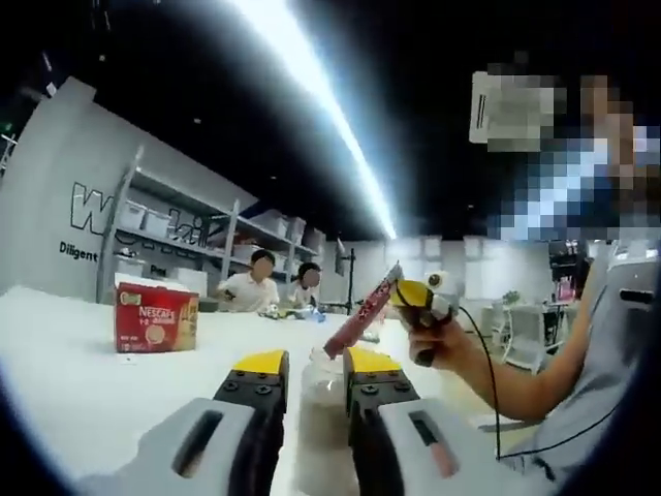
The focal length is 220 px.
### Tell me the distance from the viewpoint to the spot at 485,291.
about 3.93 meters

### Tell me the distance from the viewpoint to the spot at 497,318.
about 2.92 meters

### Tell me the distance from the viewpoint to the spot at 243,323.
about 1.03 meters

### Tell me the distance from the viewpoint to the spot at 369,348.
about 0.79 meters

